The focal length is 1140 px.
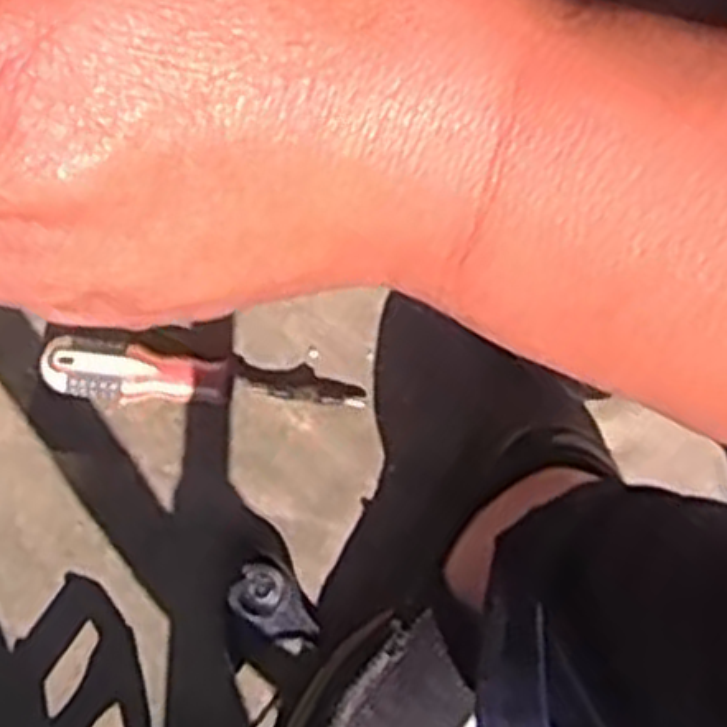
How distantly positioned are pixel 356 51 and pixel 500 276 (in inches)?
1.76

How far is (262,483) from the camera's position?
0.674 metres

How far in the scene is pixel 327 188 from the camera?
0.583 feet

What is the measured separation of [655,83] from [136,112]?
78 millimetres

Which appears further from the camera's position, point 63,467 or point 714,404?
point 63,467

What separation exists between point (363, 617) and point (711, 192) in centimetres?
50.0

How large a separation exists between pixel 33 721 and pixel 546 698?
299mm

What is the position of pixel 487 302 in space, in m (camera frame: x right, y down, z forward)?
(0.020, -0.011, 0.195)

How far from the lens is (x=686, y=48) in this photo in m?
0.176

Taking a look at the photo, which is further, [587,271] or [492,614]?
[492,614]

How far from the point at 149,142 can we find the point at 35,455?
1.767ft

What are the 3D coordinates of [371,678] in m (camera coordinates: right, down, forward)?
(0.002, 0.156, 0.596)

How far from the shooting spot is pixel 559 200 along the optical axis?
176mm

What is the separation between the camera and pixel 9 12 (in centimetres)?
15.3

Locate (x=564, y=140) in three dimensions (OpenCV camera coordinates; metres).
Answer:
(0.030, -0.034, 0.174)

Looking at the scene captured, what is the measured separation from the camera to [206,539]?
663mm

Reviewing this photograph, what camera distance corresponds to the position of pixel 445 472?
66.7 centimetres

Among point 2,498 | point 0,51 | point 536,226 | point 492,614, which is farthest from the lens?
point 2,498

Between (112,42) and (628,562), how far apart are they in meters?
0.358

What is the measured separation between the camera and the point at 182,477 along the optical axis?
0.671 m

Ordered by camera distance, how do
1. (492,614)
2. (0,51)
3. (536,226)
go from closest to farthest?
(0,51)
(536,226)
(492,614)

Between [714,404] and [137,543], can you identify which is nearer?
[714,404]

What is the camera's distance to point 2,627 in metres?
0.637
